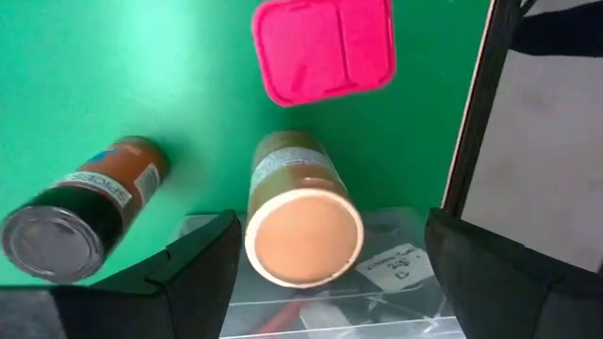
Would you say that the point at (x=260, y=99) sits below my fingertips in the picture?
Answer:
No.
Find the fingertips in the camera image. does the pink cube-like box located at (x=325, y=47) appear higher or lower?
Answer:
Higher.
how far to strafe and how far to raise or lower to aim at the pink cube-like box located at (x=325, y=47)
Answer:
0.1 centimetres left and 6.1 centimetres up.
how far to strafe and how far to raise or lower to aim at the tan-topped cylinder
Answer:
1.0 centimetres left and 1.8 centimetres down.
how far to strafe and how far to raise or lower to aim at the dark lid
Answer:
12.4 centimetres left and 2.1 centimetres down.
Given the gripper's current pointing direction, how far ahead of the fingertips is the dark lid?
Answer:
About 2.0 centimetres.
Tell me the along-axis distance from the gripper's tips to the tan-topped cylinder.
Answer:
About 2.3 centimetres.
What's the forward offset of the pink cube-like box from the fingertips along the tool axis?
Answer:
About 5.3 centimetres.
